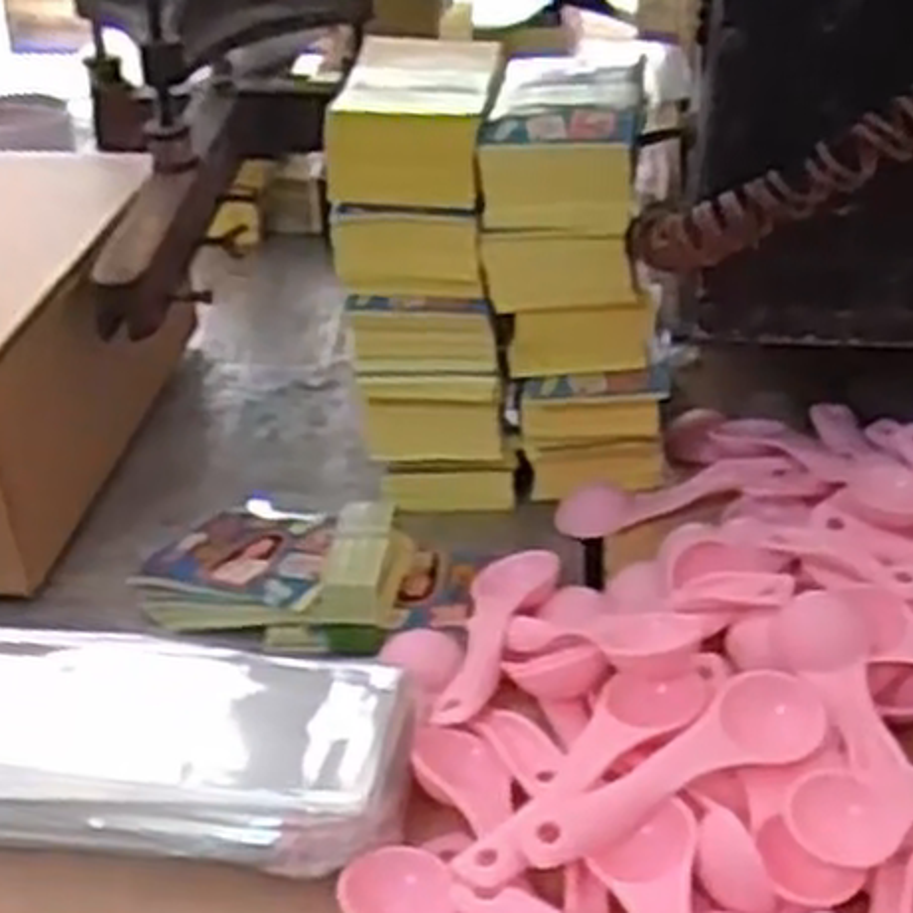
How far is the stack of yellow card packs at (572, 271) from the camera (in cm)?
66.8
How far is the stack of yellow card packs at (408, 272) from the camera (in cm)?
66.3
